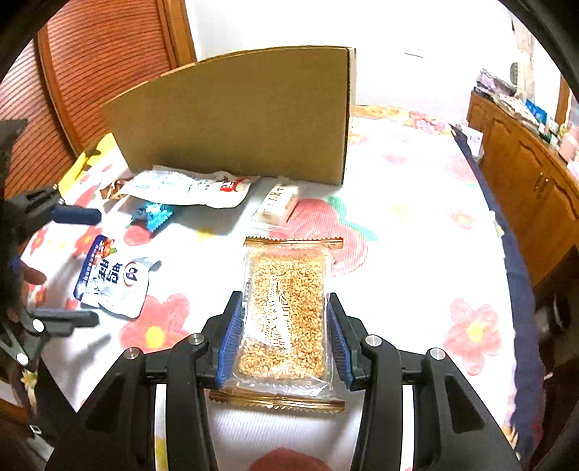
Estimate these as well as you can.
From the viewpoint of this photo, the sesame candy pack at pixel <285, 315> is 10 cm away.
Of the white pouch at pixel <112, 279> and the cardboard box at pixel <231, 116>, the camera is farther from the cardboard box.
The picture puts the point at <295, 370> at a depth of 9 cm.
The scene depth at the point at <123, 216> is 21 cm.
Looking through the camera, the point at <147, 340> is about 12 cm away.
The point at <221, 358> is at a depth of 7 cm.
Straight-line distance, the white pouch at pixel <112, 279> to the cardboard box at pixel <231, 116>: 17 cm.
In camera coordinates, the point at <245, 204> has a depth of 19 cm.
